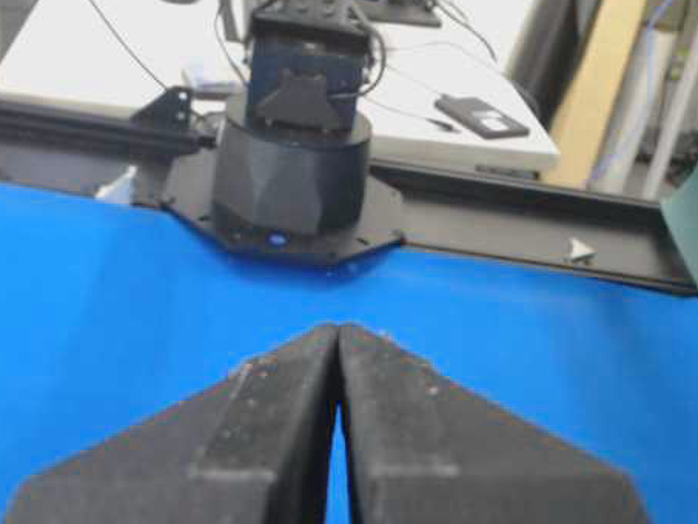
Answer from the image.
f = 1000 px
shallower of the point at (614, 392) and the point at (541, 238)	The point at (614, 392)
shallower of the point at (16, 432) and the point at (435, 22)	The point at (16, 432)
shallower of the point at (627, 127) and the point at (162, 382)	The point at (162, 382)
